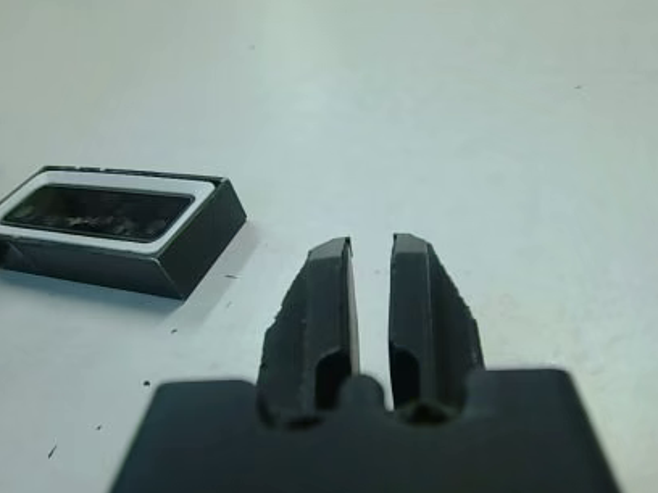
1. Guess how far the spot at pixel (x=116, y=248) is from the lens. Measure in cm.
Roughly 17.9 centimeters
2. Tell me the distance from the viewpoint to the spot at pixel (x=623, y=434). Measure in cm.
Roughly 11.0 centimeters
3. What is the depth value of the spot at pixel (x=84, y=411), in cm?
Roughly 15.6 centimeters
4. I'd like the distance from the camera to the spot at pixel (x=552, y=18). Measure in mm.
Roughly 294 millimeters
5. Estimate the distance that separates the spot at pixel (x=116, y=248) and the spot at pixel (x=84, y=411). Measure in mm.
Roughly 56 millimeters
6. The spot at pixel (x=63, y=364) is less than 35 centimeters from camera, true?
Yes
